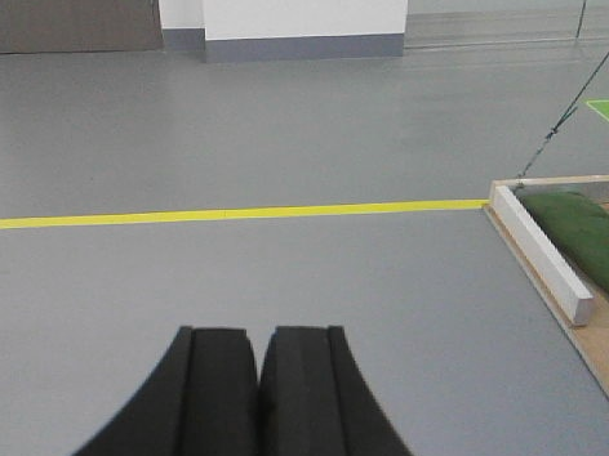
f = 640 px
Say the depth of point column 374, row 223. [centimetres] Just the number.

183

Tell me the distance from the viewpoint to point column 604, row 247. [centimetres] Just the number.

156

As seen in the photo, which lies farther from the camera: point column 347, row 116 or point column 39, row 17?

point column 39, row 17

